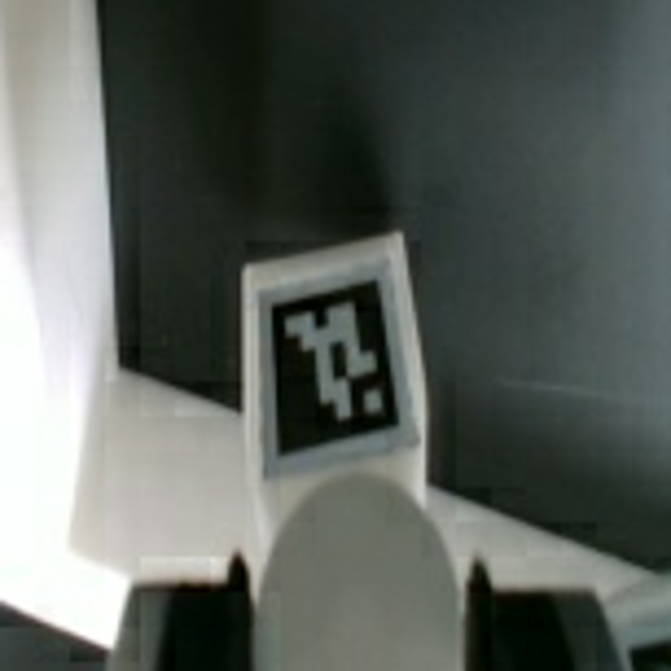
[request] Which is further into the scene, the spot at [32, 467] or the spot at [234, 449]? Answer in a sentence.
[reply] The spot at [234, 449] is the more distant one.
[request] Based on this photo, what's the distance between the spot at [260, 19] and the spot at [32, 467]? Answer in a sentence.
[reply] I'd say 68 millimetres.
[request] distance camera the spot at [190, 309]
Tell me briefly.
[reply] Close to 156 millimetres.
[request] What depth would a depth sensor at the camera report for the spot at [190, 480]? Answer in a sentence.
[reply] The spot at [190, 480] sits about 161 millimetres away.
